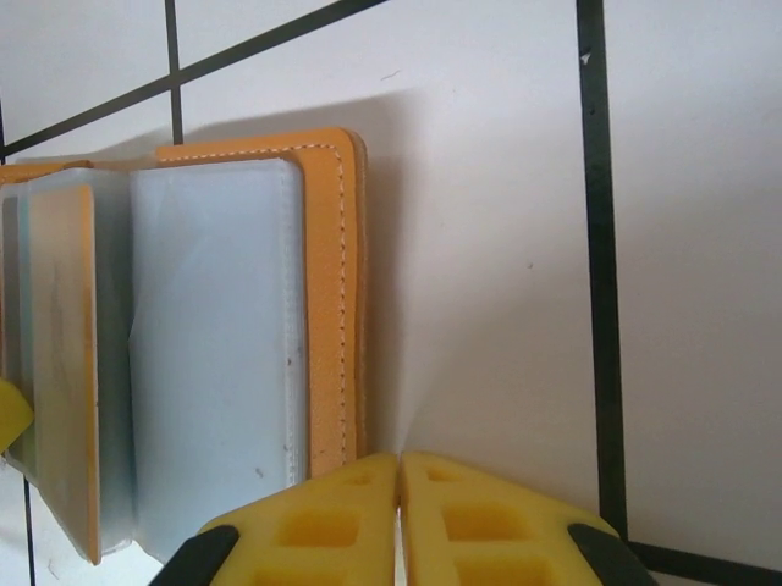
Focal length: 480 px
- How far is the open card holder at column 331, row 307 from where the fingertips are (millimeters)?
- ~36mm
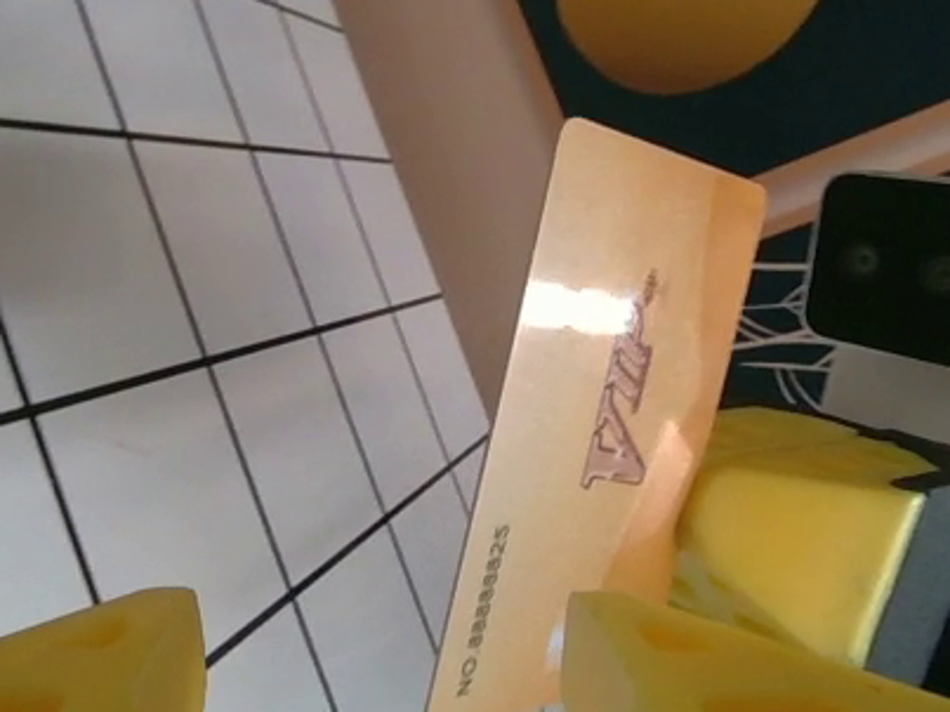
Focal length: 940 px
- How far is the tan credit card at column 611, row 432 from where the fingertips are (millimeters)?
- ~58mm
